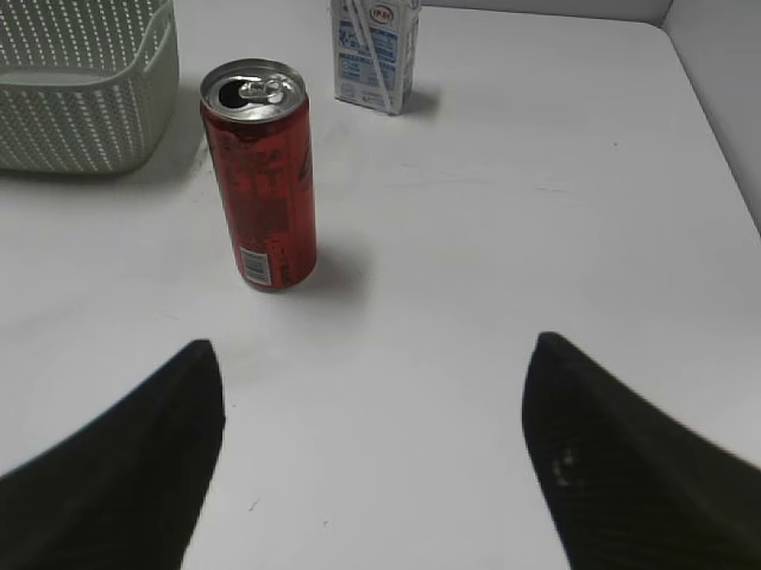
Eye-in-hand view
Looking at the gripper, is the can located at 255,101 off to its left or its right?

Left.

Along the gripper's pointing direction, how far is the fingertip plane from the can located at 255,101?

7.8 inches.

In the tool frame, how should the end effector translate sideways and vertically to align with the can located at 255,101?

Left 2.2 inches; up 1.0 inches.

